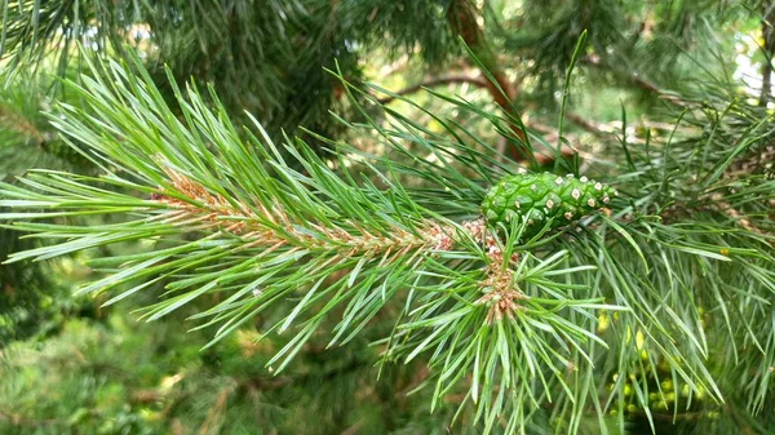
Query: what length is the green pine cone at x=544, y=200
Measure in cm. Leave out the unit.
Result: 4.3
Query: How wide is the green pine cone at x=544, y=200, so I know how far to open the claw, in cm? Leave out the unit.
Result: 1.7
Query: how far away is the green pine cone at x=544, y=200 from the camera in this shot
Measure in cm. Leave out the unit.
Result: 32.8
